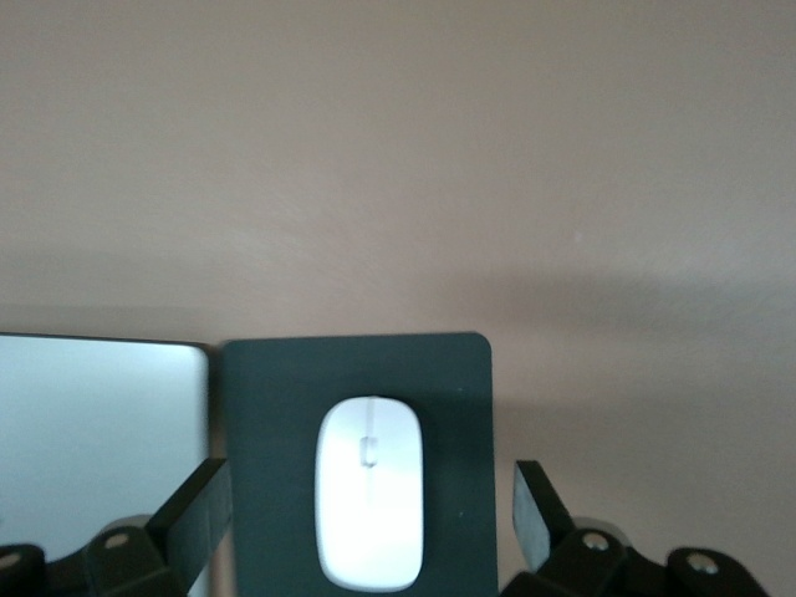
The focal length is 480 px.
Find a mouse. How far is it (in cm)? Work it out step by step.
Location: (370, 491)
Endpoints: (315, 494), (423, 494)
Size in pixels = 423 - 315 = 108 px
Physical size: about 5.9 cm
Distance = focal length * physical size / size in pixels = 480 * 5.9 / 108 = 26.2 cm
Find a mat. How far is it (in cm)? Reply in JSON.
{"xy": [361, 373], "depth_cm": 27.3}
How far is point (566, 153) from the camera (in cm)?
25.8
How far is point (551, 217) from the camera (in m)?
0.260
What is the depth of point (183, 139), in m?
0.274
